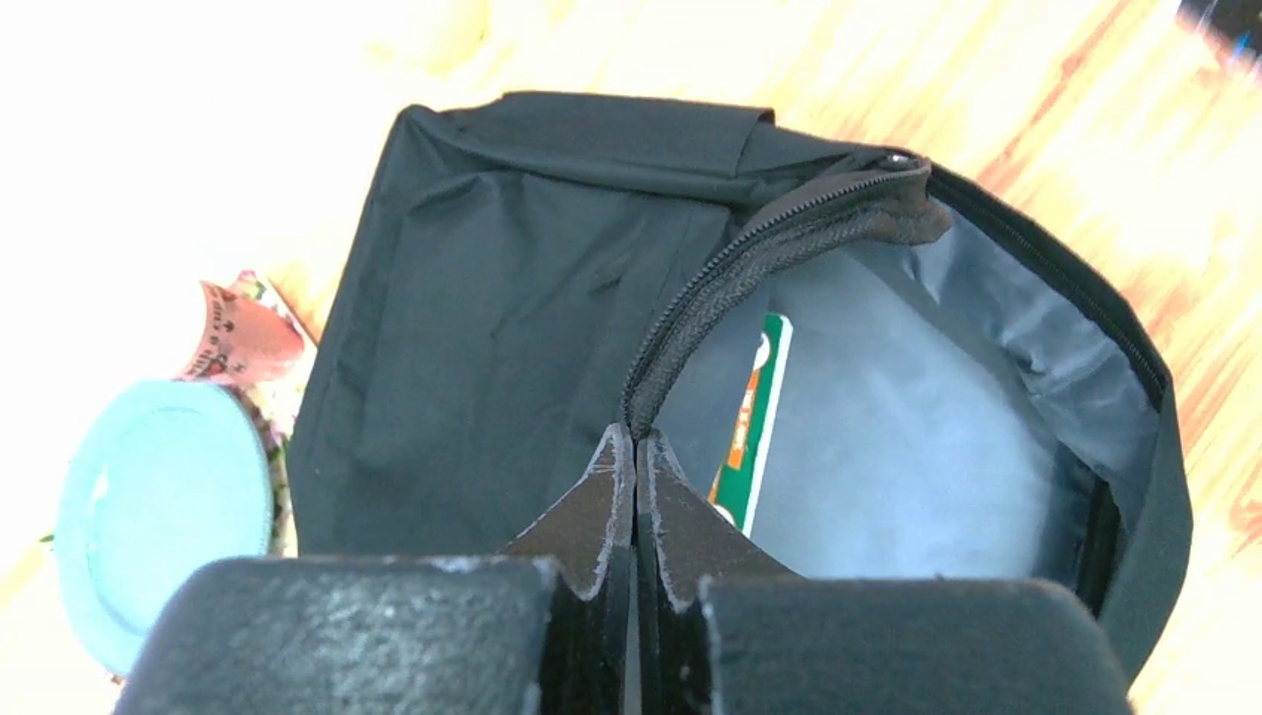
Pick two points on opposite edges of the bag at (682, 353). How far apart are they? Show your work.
Actual span ~ 41.4 cm
Opposite edges: (335, 302), (1175, 427)
Apparent span = sqrt((1175 - 335)**2 + (427 - 302)**2) = 849 px
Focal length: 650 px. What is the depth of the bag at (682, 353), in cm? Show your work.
Distance from the camera = focal length * actual span / apparent span = 650 * 41.4 / 849 = 31.7 cm
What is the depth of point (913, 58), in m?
0.36
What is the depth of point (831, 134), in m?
0.37
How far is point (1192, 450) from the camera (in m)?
0.29
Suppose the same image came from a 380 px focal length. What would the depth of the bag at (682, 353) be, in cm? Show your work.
Distance from the camera = focal length * actual span / apparent span = 380 * 41.4 / 849 = 18.5 cm
